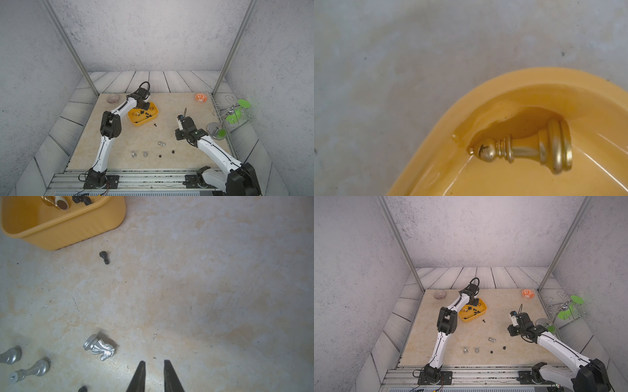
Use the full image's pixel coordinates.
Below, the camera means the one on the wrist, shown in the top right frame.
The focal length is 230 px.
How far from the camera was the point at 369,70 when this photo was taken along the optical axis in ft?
0.482

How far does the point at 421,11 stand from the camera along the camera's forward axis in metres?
0.147

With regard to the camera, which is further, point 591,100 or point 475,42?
point 475,42

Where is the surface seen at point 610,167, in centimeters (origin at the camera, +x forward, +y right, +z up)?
(13.2, 8.4, -3.9)

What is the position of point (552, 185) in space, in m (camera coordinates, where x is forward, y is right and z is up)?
(0.135, 0.050, -0.050)

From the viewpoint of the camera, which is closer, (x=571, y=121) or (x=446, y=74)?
(x=571, y=121)

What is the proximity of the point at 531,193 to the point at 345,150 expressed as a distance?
118 mm

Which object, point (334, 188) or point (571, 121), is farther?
point (334, 188)

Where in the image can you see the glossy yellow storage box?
[547,75]

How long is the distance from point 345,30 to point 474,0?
0.084 meters

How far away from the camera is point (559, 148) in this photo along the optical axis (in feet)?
0.374

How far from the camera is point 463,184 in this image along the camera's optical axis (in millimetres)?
138

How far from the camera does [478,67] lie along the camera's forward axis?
144 mm

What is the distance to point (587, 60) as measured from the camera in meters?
0.141

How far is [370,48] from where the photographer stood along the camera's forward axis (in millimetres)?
148

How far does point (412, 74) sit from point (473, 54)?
0.133 feet

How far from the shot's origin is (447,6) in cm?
14.7

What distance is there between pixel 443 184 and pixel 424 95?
0.052m
